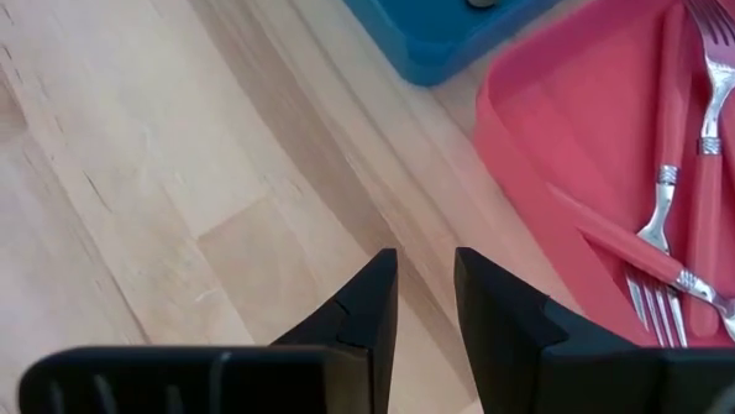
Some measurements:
The camera depth at the red-handled forks @ (699,204) is 20.9 cm.
The lateral correction needed for the red-handled forks @ (699,204) is to the right.
